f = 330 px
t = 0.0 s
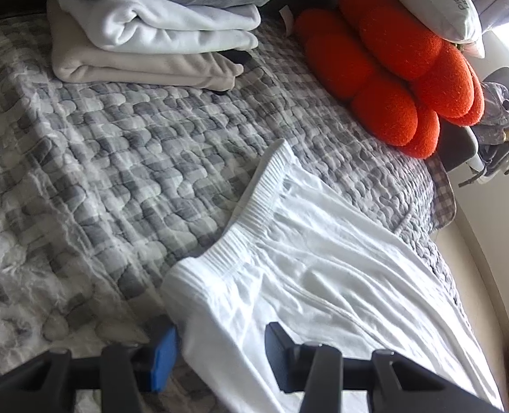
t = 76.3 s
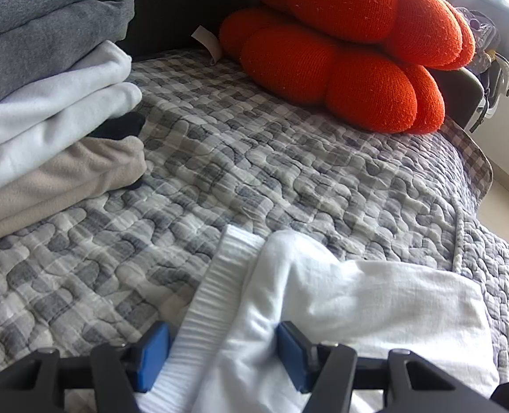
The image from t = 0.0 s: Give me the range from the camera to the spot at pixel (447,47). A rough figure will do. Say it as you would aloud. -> seventeen inches
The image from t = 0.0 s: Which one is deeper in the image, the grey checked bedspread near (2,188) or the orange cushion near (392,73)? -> the orange cushion
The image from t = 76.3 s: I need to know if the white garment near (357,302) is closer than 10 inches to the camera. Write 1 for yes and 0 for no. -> 1
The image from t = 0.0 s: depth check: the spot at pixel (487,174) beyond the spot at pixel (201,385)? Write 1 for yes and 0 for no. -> 1
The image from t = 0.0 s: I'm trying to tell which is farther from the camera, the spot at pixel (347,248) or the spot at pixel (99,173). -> the spot at pixel (347,248)
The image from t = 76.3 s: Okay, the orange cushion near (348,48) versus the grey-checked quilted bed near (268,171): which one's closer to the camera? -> the grey-checked quilted bed
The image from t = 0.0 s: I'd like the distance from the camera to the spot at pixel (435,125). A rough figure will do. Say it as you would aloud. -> twenty-two inches
